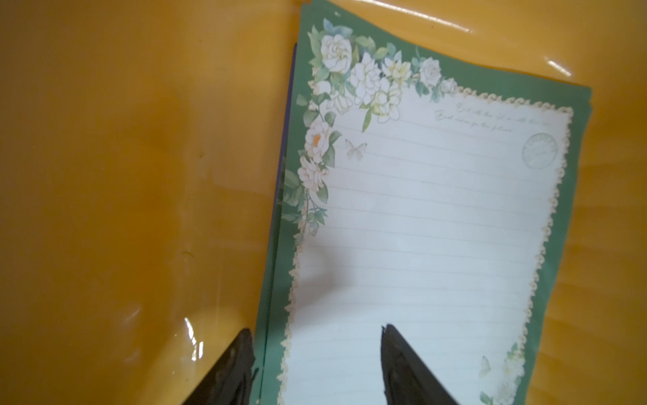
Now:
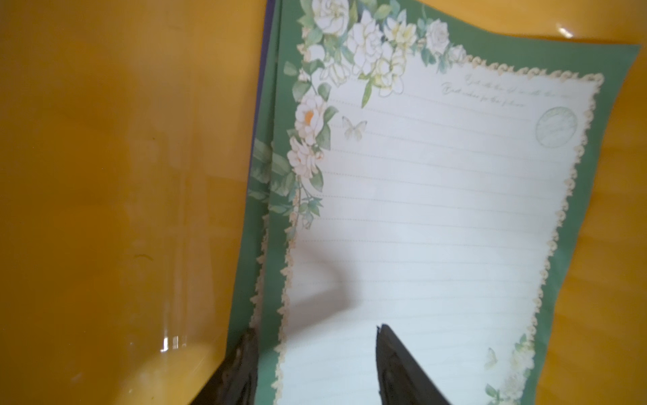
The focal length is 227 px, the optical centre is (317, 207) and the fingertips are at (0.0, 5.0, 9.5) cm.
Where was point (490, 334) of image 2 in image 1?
[483, 342]
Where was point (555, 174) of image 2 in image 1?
[540, 193]
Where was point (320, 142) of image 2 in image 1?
[326, 161]
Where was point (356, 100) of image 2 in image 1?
[357, 125]
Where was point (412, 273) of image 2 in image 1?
[408, 280]
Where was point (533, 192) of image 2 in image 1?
[522, 208]
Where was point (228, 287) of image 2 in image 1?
[254, 284]
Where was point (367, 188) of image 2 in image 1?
[367, 201]
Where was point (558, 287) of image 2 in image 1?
[547, 297]
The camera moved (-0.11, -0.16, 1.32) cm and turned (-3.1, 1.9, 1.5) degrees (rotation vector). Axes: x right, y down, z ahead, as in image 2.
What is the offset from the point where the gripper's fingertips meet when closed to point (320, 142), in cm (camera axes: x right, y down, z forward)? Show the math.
Match in image 1: (326, 161)
Lens distortion: small
Without the rotation = (326, 161) rotated by (3.1, -1.9, -1.5) degrees = (317, 148)
Disparity in y = 148 - 142 = 6 px, too small to triangulate
Estimated depth ~ 9.2 cm
Right of the camera ~ 0.1 cm
Down from the camera ~ -2.4 cm
Offset = (right, down, depth) - fingertips = (0.1, -2.4, 9.2) - (0.0, 5.0, 9.5) = (0.1, -7.4, -0.3) cm
Is that point where the fingertips would close? no
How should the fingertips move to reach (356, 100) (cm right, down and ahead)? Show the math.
Match in image 1: (357, 125)
Lens distortion: small
Without the rotation = (357, 125) rotated by (3.1, -1.9, -1.5) degrees = (348, 110)
Disparity in y = 110 - 100 = 10 px
Pixels from centre = 110 - 207 = -97 px
Depth = (focal length * move down - pixels from centre * move ahead) / disparity = (227 * (-0.16) - (-97) * 1.32) / 10 = (-36.32 - (-128.04)) / 10 = 91.72 / 10 = 9.2 cm
Right of the camera ~ 1.6 cm
Down from the camera ~ -4.1 cm
Offset = (right, down, depth) - fingertips = (1.6, -4.1, 9.2) - (0.0, 5.0, 9.5) = (1.6, -9.1, -0.3) cm
Is that point where the fingertips would close? no
